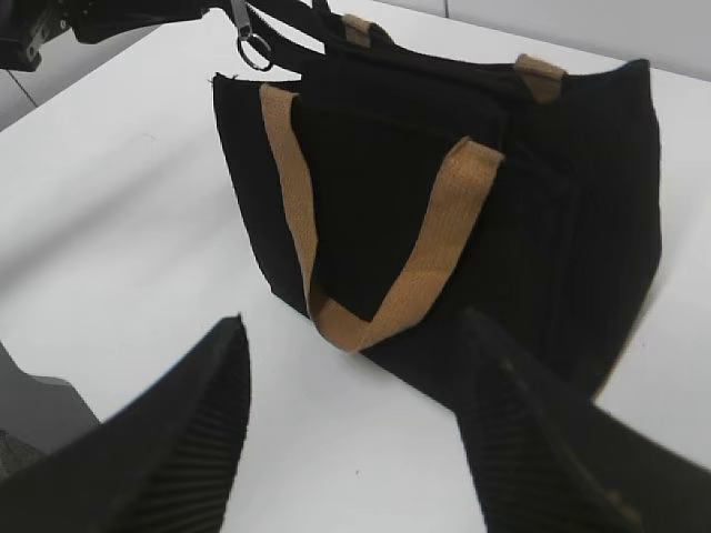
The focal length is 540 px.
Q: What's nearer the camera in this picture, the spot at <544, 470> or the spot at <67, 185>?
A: the spot at <544, 470>
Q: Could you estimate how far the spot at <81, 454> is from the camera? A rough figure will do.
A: 0.07 metres
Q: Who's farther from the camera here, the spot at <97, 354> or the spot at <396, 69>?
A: the spot at <97, 354>
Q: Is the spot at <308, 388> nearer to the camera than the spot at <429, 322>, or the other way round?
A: the spot at <429, 322>
